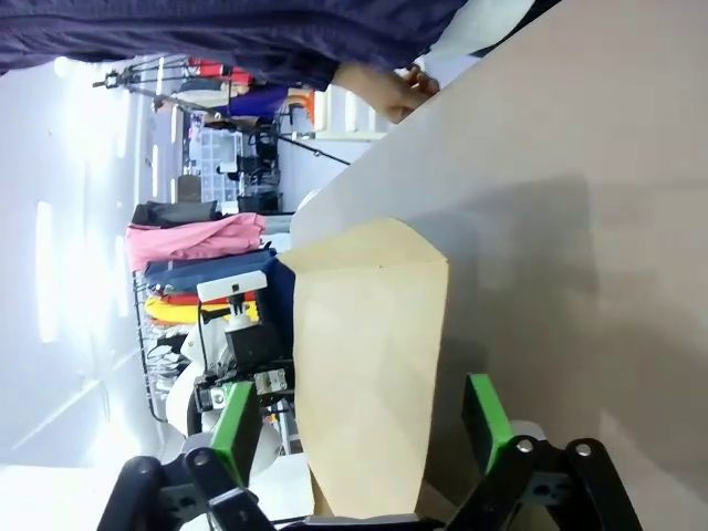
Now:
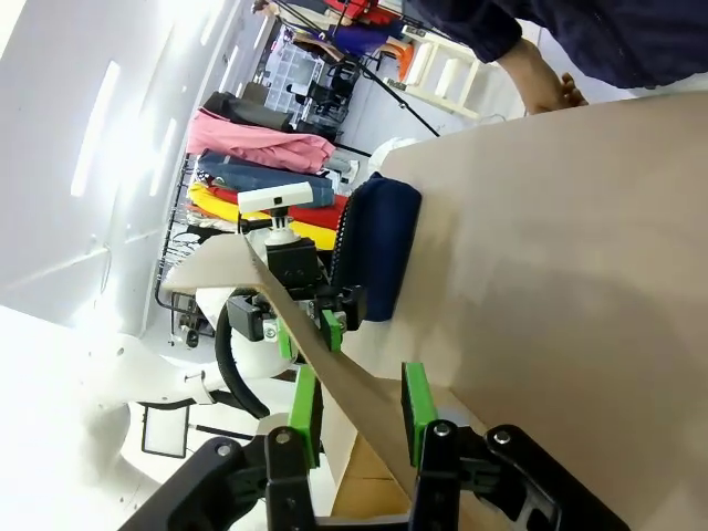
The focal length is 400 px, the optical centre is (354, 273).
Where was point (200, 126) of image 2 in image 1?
[135, 242]
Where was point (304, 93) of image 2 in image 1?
[234, 169]
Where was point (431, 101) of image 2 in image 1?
[345, 138]
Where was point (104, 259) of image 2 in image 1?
[100, 390]
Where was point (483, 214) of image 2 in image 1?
hidden
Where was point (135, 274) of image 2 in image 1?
[135, 395]
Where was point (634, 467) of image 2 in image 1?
hidden
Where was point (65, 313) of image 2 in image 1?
[79, 454]
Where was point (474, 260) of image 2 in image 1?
hidden
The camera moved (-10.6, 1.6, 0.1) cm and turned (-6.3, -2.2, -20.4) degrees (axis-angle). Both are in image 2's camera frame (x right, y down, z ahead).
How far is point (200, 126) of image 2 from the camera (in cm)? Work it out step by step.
In image 1: (135, 242)
Lens distortion: too large to triangulate
Depth: about 173.6 cm
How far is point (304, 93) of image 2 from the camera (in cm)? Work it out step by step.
In image 1: (234, 169)
Lens distortion: too large to triangulate
Depth: about 651.7 cm
